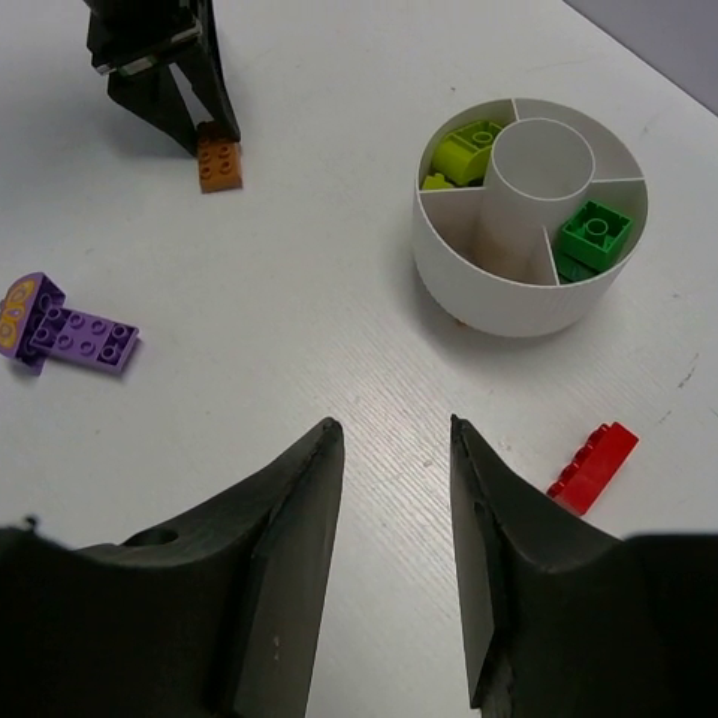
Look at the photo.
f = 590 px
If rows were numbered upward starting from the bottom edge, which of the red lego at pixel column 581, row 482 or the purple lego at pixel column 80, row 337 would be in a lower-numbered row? the red lego
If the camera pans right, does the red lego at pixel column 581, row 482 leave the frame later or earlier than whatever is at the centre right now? later
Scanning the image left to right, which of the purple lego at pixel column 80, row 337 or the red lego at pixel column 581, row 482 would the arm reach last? the red lego
